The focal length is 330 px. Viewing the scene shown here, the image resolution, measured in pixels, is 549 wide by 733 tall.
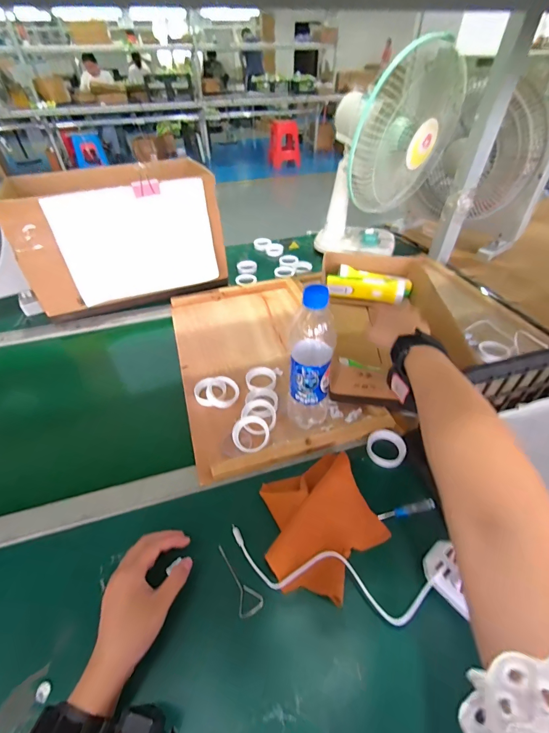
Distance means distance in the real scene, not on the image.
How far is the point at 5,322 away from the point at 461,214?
3.720 feet

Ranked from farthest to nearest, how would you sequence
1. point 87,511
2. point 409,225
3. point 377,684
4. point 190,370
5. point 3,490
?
point 409,225, point 3,490, point 190,370, point 87,511, point 377,684

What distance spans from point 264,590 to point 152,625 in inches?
4.64

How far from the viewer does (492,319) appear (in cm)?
77.2

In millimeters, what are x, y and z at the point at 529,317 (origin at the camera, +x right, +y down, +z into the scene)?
(564, -110, 733)

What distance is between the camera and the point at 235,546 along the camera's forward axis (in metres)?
0.402

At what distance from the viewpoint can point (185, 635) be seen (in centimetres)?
34.5

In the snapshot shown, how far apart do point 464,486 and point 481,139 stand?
0.818 metres

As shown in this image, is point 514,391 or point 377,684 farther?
point 514,391

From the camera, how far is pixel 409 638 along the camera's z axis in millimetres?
331

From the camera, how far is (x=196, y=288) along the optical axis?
2.655 feet

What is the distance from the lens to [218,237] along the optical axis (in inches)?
30.25

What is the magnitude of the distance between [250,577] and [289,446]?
17.2 cm

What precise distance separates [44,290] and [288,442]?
648 millimetres

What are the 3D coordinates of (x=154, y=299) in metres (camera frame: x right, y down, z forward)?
(-0.290, -0.161, 0.795)

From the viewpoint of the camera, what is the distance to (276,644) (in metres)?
0.338

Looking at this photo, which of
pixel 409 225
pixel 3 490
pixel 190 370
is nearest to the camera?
pixel 190 370

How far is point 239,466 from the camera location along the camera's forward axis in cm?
46.3

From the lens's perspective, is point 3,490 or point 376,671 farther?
point 3,490

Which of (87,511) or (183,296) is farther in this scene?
(183,296)

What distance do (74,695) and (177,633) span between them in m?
0.094

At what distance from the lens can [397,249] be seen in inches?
41.18

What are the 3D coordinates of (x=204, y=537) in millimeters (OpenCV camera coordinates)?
(-86, 212, 408)
